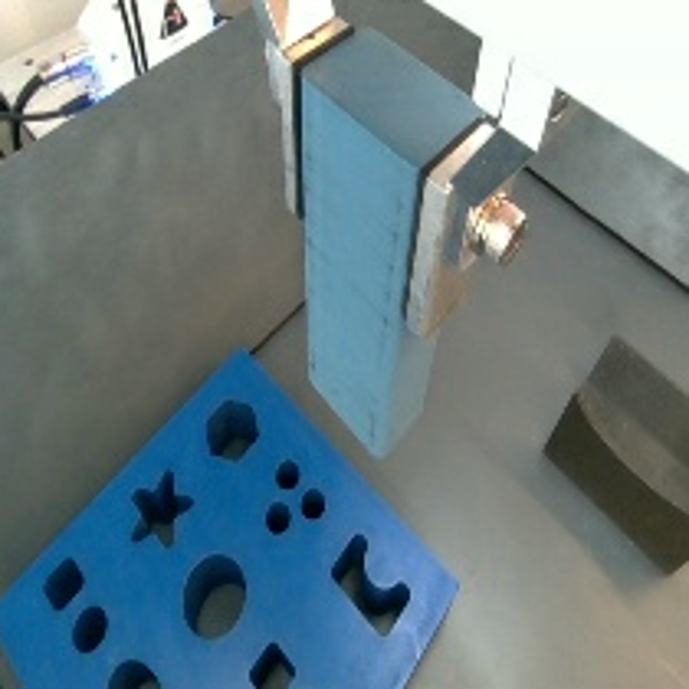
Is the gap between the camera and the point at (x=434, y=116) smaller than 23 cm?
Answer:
yes
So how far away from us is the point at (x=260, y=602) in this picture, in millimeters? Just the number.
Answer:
345
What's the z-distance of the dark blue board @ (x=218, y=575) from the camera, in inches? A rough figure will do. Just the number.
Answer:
15
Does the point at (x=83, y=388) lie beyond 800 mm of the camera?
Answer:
no
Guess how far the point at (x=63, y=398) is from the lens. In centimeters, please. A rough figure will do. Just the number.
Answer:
40
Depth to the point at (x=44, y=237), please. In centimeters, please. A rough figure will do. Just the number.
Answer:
39
